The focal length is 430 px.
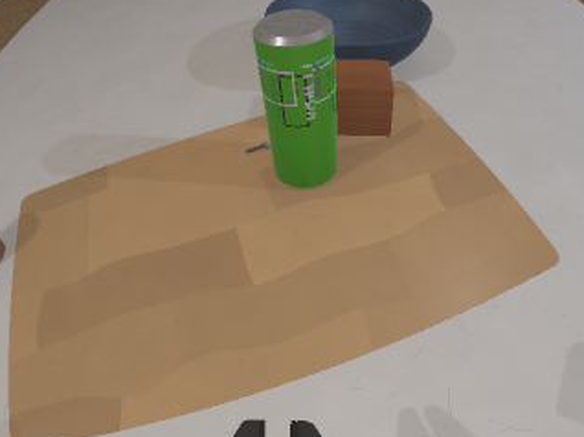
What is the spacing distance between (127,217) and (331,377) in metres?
0.212

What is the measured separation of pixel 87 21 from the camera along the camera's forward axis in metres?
0.673

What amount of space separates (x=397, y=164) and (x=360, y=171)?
3.4cm

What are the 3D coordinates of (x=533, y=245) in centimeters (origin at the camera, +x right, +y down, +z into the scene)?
(18.6, 1.9, 29.2)

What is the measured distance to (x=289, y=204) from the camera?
0.336 metres

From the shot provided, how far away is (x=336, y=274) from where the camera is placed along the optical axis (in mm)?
292

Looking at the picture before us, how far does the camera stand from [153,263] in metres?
0.309

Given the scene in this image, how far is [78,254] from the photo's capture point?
0.320 meters

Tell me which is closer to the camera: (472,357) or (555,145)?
(472,357)

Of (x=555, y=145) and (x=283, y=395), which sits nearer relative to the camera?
(x=283, y=395)

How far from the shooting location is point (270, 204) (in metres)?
0.337

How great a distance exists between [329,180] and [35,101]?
0.428 metres

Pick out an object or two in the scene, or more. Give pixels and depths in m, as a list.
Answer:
- can (298, 94): 0.271 m
- cube (364, 98): 0.351 m
- bowl (364, 19): 0.500 m

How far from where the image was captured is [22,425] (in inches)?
8.92

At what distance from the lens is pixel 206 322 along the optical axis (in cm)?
27.5

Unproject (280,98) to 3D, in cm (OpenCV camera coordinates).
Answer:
(-0.7, -8.0, 27.7)

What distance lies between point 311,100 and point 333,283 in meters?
0.124

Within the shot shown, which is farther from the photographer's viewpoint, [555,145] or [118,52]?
[118,52]
